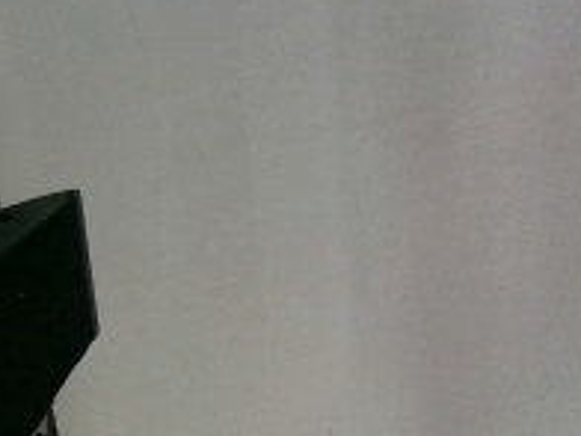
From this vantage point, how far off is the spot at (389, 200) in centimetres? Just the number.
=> 20.6
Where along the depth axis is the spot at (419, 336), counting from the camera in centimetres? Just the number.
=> 21.8
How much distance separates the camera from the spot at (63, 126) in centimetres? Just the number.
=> 21.6
